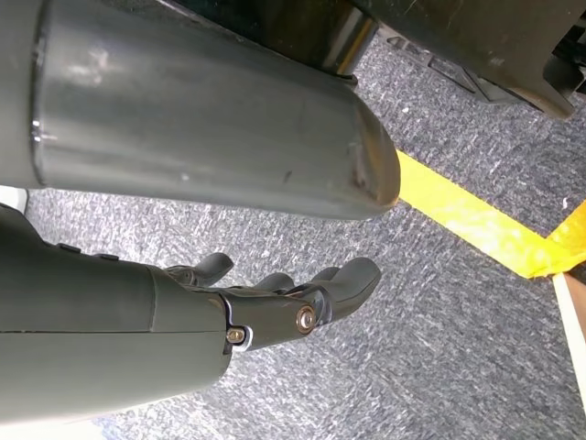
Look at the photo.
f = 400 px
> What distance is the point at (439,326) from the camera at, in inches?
It's roughly 25.0 in from the lens.
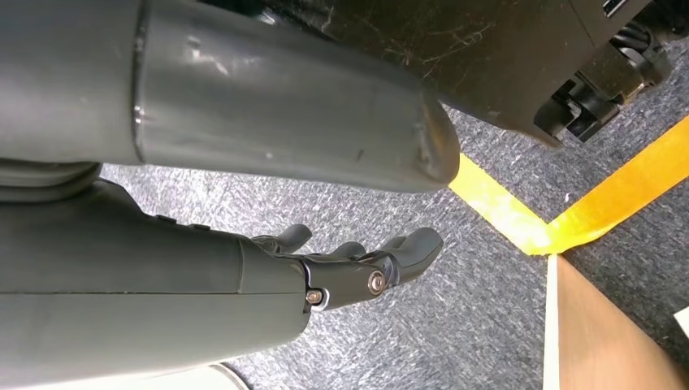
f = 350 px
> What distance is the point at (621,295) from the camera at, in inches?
It's roughly 20.9 in from the lens.
